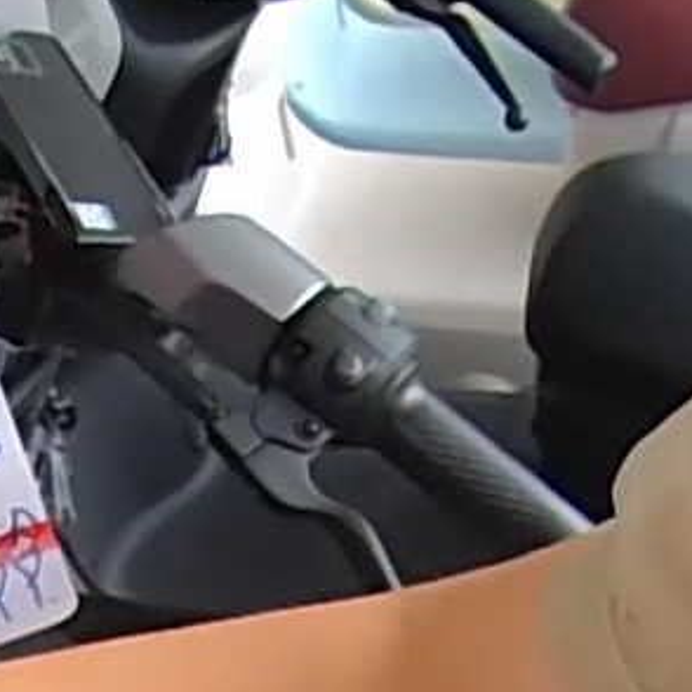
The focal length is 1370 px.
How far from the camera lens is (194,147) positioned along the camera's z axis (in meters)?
1.18

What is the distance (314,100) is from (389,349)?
5.257ft

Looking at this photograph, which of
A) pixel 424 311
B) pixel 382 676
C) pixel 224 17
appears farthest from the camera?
pixel 424 311

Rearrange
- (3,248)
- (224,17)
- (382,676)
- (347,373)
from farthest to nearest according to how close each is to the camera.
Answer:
1. (224,17)
2. (3,248)
3. (347,373)
4. (382,676)

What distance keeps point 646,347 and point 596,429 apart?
0.299ft

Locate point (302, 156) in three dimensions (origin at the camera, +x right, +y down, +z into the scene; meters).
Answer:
(-0.061, -0.264, 1.913)

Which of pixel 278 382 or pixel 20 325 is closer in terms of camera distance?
pixel 278 382

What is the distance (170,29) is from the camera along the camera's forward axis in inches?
40.53

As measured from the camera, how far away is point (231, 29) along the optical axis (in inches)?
40.86

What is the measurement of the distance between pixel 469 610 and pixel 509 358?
1.43 meters

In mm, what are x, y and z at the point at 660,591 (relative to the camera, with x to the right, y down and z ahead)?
(65, 51, 290)

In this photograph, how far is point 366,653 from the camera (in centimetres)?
35.4

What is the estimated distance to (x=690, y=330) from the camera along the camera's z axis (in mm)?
1195

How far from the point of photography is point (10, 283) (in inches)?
27.45

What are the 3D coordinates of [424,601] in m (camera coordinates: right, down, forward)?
(0.021, 0.068, 0.367)

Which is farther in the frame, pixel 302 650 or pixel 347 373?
pixel 347 373

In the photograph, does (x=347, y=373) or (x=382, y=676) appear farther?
(x=347, y=373)

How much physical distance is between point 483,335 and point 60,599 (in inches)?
47.22

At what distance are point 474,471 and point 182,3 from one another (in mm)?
595

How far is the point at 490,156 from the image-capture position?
6.792 feet

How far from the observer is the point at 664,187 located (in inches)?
46.19

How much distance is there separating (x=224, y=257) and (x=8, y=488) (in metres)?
0.13

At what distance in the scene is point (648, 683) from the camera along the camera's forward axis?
0.30 m
